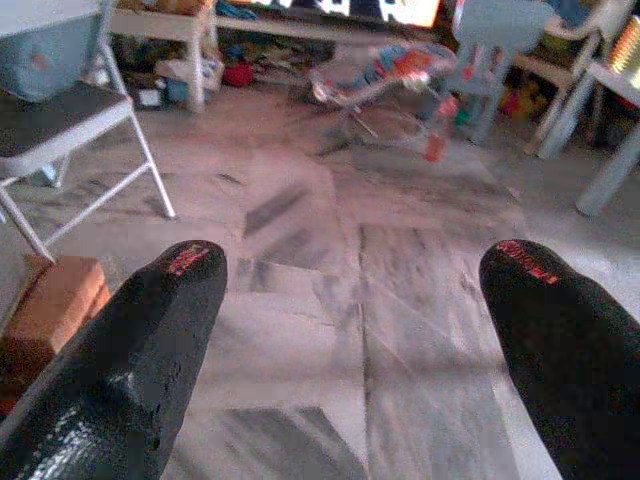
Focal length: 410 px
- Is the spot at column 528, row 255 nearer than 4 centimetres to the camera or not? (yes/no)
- No.
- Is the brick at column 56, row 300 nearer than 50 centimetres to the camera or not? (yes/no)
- No.
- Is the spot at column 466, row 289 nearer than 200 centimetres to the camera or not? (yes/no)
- Yes.
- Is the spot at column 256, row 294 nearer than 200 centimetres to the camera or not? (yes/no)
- Yes.
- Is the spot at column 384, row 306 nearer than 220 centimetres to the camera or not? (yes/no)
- Yes.
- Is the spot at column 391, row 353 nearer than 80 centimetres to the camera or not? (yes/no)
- No.
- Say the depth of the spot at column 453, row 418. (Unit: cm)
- Around 88.7 centimetres.
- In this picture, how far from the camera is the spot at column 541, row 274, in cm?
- Around 8.0 centimetres.
